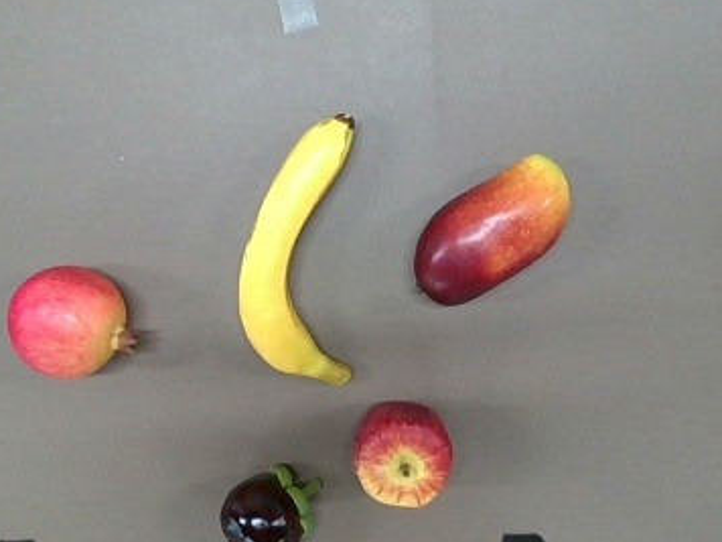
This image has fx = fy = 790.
Would a ruler show the apple as wider than 12 centimeters?
No
Along the viewing direction, how far away is the banana? Measure in cm.
54.0 centimeters
Let me check the distance from the banana at x=282, y=256 to the apple at x=400, y=455. Measure in cm.
15.4 centimeters
